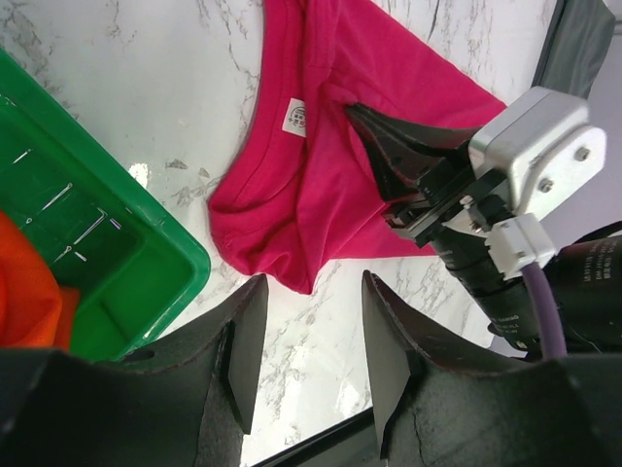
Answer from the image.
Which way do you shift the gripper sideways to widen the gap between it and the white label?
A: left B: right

B: right

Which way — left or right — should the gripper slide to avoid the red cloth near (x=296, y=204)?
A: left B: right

B: right

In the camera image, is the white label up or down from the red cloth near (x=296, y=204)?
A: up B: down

A: up

